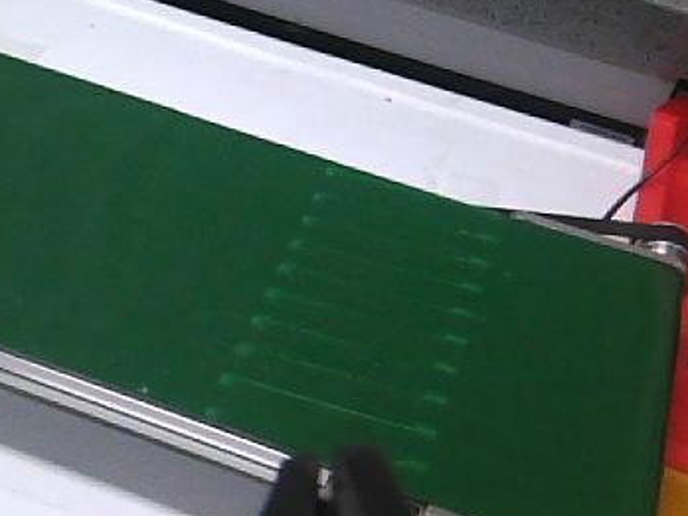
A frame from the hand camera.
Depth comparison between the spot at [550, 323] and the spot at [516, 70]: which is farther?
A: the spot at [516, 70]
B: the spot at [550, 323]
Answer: A
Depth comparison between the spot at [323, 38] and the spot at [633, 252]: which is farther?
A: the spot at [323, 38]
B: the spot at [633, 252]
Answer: A
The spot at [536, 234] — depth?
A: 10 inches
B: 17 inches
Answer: B
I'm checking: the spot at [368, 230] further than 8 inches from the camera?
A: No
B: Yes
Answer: B
